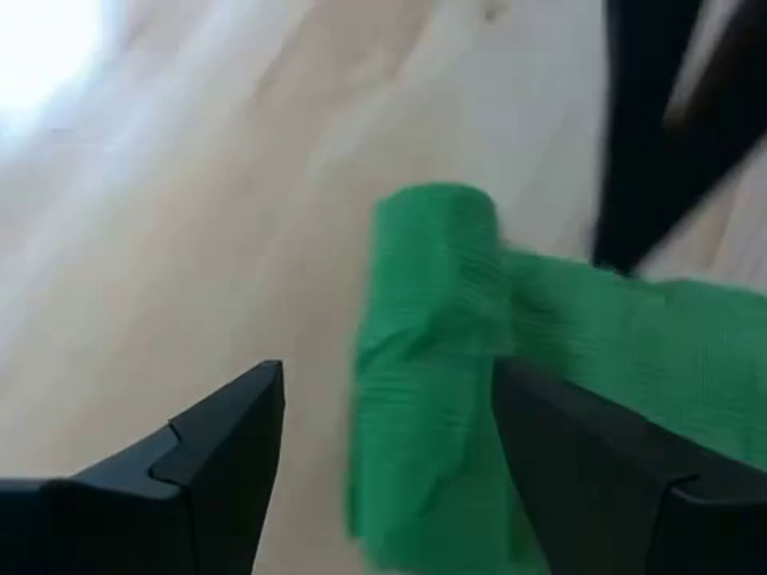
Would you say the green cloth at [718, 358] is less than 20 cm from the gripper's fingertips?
yes

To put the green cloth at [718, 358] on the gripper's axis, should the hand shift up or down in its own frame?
down

